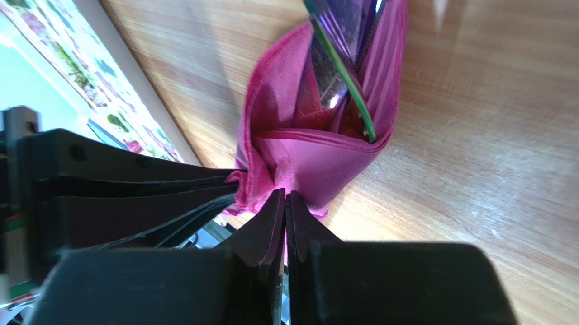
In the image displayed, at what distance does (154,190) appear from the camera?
0.488 ft

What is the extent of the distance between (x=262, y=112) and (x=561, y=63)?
0.094 metres

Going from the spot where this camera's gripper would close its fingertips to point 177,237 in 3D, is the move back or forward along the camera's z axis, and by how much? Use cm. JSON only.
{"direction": "forward", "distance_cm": 3.5}

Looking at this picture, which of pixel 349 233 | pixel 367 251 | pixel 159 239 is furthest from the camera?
pixel 349 233

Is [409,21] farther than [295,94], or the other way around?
[295,94]

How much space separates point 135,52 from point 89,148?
12.3 cm

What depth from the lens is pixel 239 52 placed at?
0.134 meters

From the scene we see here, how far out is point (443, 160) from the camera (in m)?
0.101

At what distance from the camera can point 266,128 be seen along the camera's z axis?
131mm

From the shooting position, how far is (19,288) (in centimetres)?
9.7

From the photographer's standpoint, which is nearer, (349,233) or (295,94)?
(295,94)

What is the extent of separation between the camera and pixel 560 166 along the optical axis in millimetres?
78

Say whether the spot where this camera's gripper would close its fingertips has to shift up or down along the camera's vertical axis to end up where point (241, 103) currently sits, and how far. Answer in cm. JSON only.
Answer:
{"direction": "up", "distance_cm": 5.0}

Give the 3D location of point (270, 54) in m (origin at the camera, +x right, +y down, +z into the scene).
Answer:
(-0.006, -0.040, 0.107)

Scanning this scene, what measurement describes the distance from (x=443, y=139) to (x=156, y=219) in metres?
0.128

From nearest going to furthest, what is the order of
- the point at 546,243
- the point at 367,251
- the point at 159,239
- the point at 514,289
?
the point at 367,251
the point at 546,243
the point at 514,289
the point at 159,239

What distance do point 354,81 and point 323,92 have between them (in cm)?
1.7

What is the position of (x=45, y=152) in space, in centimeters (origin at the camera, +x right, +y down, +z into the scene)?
(-9.2, -0.4, 11.1)

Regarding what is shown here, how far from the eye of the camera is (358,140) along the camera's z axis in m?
0.109

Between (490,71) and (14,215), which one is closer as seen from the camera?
(490,71)

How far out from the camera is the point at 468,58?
7.4 centimetres

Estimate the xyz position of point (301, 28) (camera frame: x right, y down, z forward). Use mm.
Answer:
(5, -45, 98)

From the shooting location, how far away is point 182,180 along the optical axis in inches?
6.18

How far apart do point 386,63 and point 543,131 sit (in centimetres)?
4.4

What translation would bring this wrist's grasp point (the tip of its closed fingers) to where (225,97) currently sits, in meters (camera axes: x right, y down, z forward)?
(-0.035, -0.055, 0.023)

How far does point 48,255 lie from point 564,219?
0.553ft

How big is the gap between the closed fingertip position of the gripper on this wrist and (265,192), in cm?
1.5
